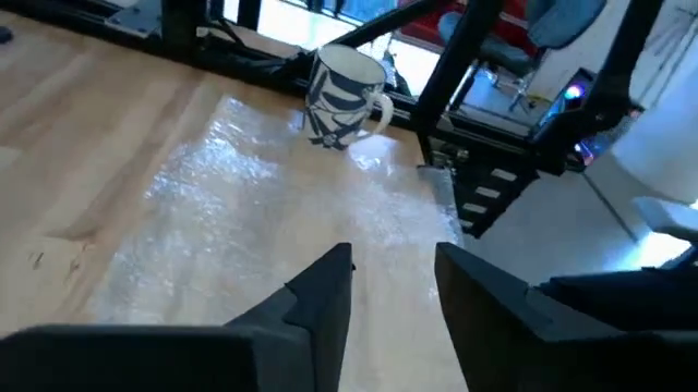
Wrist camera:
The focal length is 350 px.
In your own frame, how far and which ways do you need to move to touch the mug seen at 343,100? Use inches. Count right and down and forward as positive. -0.8, -1.1, 11.5
